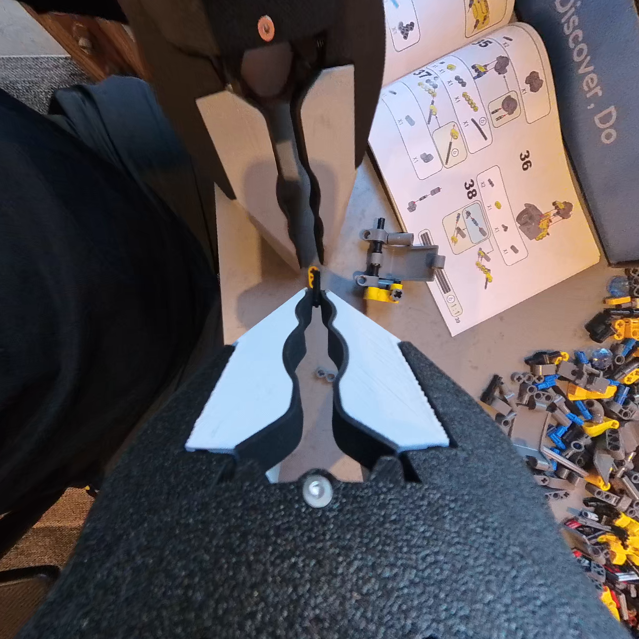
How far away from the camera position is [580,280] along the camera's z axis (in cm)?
20.6

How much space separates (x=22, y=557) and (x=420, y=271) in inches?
60.98

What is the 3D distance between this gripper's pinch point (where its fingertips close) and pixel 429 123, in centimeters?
14.1

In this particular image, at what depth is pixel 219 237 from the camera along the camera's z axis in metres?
0.193

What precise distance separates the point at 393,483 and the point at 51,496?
66.6 cm

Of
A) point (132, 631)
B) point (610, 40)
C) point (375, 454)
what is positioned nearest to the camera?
point (132, 631)

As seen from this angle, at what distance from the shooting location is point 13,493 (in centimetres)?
18.5

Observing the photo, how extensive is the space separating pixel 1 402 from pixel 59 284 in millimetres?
71

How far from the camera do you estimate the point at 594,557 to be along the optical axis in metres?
0.200

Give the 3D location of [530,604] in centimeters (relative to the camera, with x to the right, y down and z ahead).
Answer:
(3.1, 4.2, 3.9)

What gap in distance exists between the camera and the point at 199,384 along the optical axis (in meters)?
0.079

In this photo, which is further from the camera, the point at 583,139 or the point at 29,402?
the point at 583,139

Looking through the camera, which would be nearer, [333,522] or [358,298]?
[333,522]

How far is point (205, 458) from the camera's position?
61 mm

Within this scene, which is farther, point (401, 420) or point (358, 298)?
point (358, 298)

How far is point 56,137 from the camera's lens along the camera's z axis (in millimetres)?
196

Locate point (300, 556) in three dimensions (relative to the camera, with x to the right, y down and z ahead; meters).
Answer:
(-0.003, 0.038, 0.043)

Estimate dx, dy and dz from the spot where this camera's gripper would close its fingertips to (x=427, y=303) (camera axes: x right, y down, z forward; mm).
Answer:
(82, 2, 51)

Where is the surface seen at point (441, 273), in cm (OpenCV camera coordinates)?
(9.1, -3.5, 20.0)

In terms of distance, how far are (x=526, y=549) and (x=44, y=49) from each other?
142.4 cm

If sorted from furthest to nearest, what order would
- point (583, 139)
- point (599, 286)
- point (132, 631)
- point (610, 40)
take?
point (599, 286), point (583, 139), point (610, 40), point (132, 631)

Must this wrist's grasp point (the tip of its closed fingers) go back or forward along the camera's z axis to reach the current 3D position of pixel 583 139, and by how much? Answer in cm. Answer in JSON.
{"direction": "forward", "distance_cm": 3.0}

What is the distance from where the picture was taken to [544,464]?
18.9 cm

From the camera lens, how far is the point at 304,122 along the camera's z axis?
0.387 ft

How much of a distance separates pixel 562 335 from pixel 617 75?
0.535 feet

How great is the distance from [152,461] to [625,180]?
0.935 feet

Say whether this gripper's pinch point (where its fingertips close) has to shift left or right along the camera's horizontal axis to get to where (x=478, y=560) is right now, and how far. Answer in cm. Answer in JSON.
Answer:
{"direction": "right", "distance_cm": 2.6}
